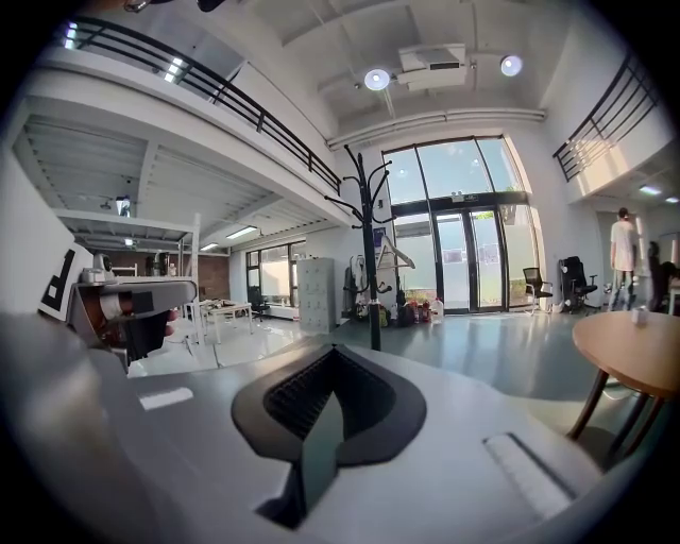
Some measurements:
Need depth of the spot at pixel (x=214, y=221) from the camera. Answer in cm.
326 centimeters
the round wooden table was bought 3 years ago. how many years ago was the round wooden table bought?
the round wooden table was bought 3 years ago.
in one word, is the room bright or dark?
bright
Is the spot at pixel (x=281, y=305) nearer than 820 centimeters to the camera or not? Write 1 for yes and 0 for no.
1
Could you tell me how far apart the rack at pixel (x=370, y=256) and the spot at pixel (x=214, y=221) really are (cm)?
423 centimeters
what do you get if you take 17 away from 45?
28
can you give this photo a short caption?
a fisheye view from a gripper looking across a bright, high-ceilinged room with a black coat stand and glass doors.
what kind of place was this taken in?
a large indoor workspace
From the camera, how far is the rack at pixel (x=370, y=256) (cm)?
74 centimeters
